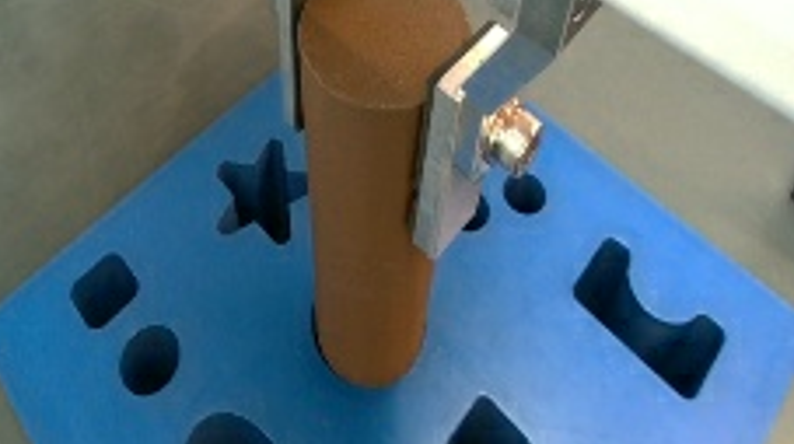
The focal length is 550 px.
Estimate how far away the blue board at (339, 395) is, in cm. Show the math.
Actual size ~ 27.8 cm
Edges: (8, 395), (785, 395)
Size in pixels = 785 - 8 = 777 px
Depth = focal length * actual size / size in pixels = 550 * 27.8 / 777 = 19.7 cm
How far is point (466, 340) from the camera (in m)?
0.204
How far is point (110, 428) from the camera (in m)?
0.192
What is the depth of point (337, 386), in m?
0.197
